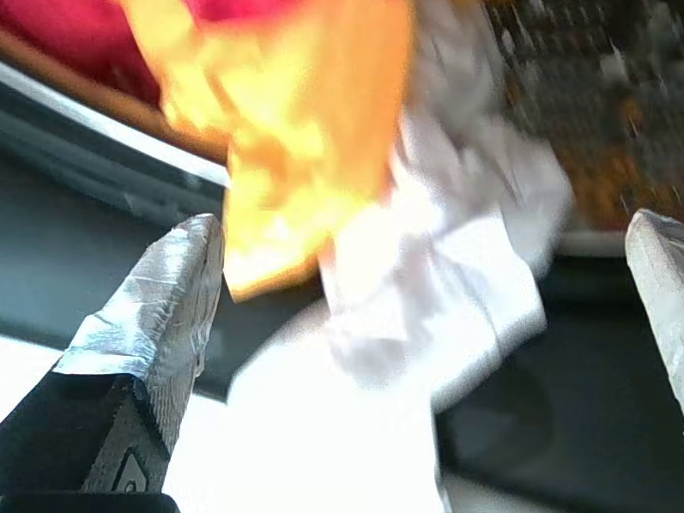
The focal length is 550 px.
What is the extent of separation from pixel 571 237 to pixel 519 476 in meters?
0.101

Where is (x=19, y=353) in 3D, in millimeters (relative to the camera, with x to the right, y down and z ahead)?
(-148, 44, 269)

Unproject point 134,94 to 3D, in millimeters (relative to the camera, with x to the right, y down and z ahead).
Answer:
(-102, -80, 282)

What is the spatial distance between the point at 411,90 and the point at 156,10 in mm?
129

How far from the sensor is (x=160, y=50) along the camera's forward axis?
267 millimetres

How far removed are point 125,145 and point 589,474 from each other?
24.6cm

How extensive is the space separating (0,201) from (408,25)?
188 millimetres

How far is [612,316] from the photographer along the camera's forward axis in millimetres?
213

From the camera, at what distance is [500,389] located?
0.234 m

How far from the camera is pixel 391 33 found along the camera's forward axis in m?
0.223

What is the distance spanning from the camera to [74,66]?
283 mm

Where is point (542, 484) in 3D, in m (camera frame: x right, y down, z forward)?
(0.080, 0.090, 0.216)

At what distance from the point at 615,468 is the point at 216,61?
233 millimetres

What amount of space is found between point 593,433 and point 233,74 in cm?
21.1

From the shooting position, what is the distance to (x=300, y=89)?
0.236 metres

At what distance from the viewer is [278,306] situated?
267 mm

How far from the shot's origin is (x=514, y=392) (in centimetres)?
23.0

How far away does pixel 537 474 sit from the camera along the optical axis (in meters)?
0.218
